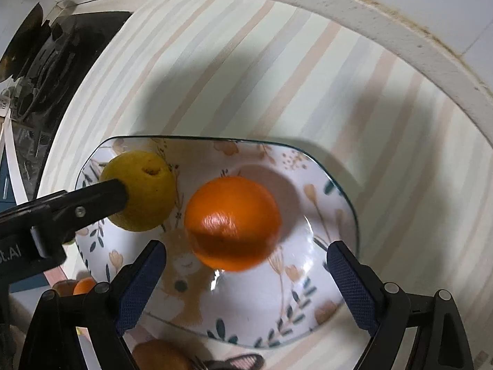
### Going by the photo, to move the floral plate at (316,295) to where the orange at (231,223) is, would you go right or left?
left

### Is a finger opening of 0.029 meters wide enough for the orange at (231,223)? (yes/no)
no

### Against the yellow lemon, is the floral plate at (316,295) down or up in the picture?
down

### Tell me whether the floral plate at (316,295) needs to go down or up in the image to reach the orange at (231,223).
up

